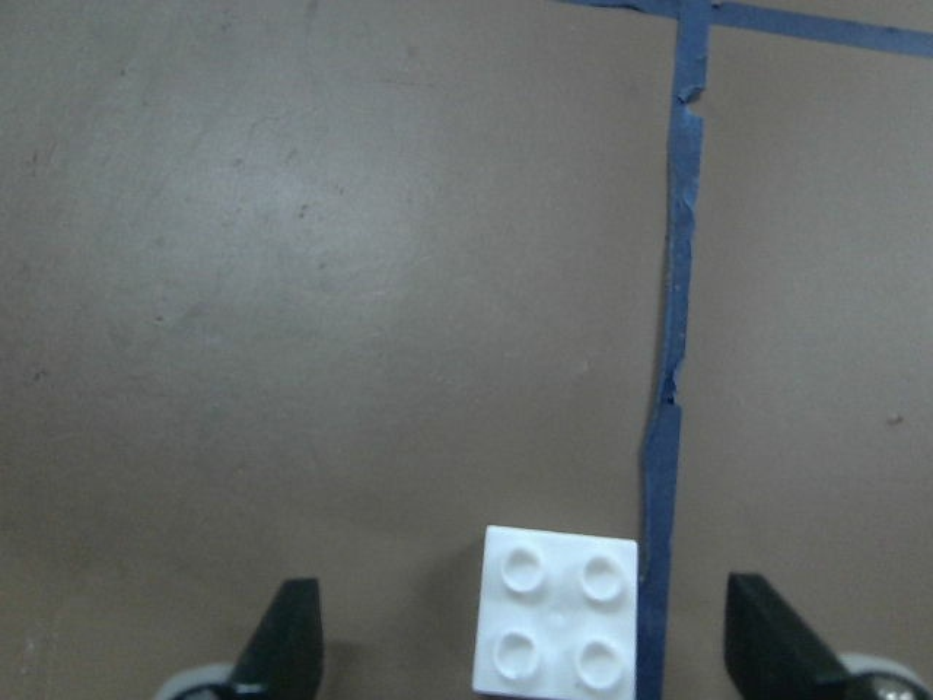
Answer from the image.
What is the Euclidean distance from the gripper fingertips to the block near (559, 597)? 2.7 centimetres.
